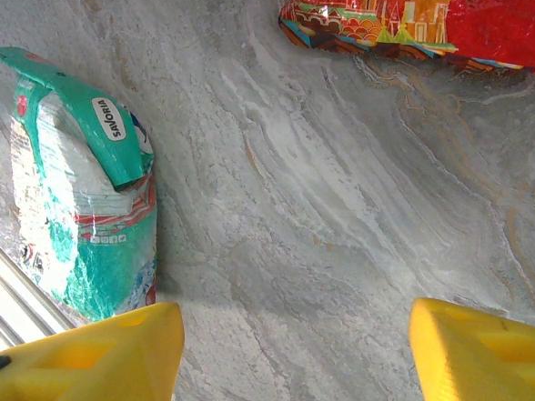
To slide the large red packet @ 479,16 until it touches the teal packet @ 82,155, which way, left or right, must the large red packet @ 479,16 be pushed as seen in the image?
Left
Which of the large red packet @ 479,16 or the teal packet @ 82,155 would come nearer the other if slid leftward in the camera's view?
The large red packet
